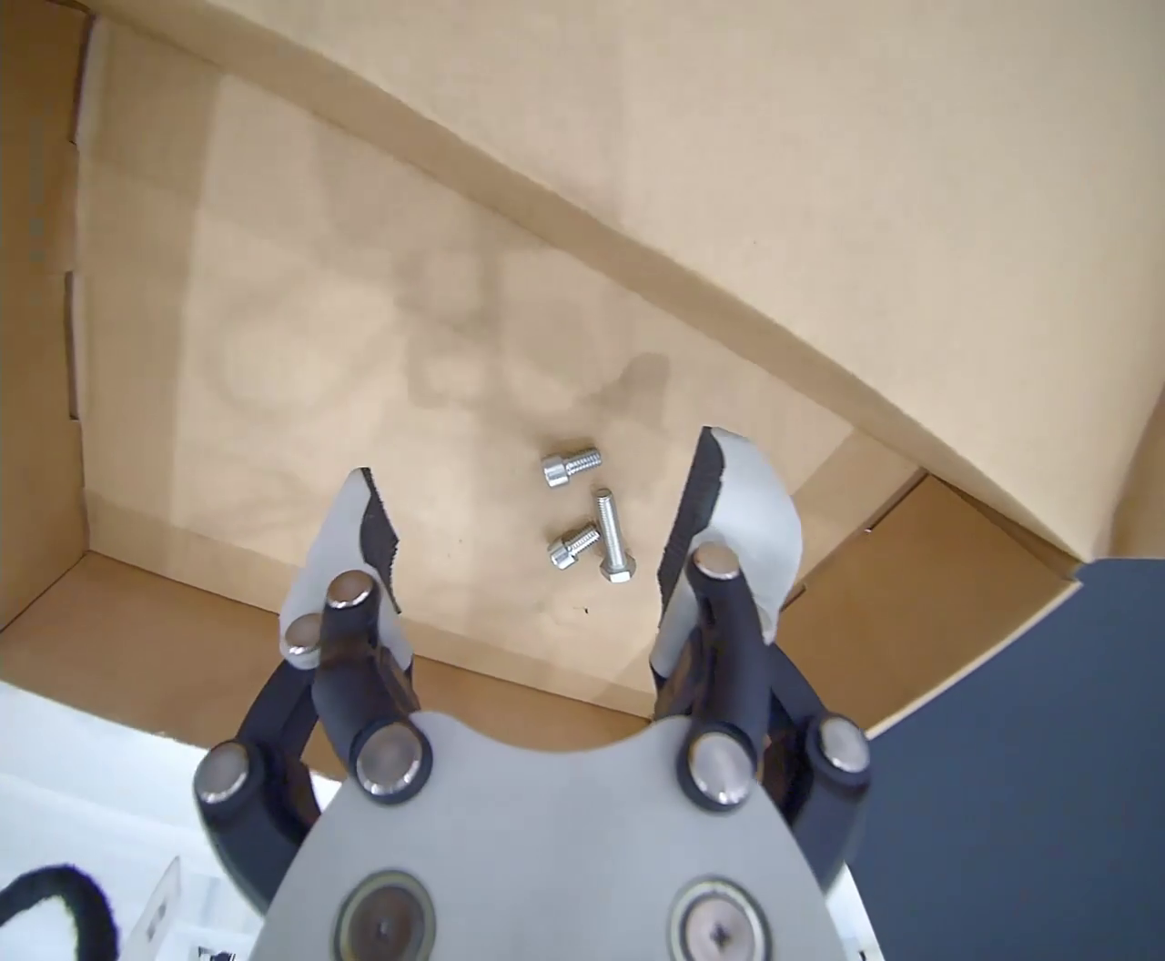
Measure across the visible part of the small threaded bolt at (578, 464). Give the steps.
True size ~ 2.2 cm
Edges: (543, 473), (600, 459)
Size in the image = sqrt((600 - 543)**2 + (473 - 459)**2) = 59 px
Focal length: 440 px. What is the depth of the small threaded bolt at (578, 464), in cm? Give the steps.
Distance = focal length * true size / size in the image = 440 * 2.2 / 59 = 16.4 cm
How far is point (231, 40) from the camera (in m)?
0.069
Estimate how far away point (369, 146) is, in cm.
11.4
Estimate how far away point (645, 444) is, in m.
0.165
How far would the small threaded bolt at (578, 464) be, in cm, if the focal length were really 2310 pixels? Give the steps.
Distance = focal length * true size / size in the image = 2310 * 2.2 / 59 = 86.1 cm
